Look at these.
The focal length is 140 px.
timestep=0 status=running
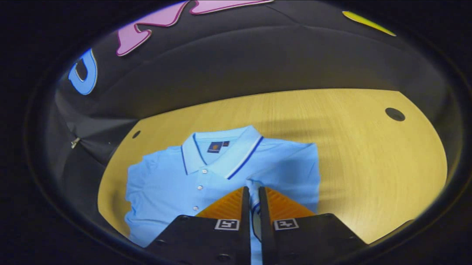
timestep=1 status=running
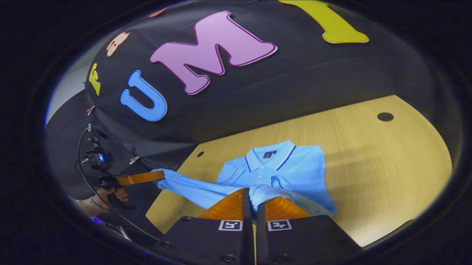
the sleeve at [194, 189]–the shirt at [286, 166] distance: 25.5cm
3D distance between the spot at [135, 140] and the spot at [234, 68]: 73.9cm
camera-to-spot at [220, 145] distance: 74.3cm
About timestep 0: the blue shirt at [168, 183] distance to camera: 24.9cm
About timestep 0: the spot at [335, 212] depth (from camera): 12.7cm
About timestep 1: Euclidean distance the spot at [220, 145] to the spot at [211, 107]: 25.4cm
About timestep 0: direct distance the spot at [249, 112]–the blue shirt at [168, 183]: 27.7cm
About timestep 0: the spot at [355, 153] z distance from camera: 18.1cm
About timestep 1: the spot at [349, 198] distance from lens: 17.4cm
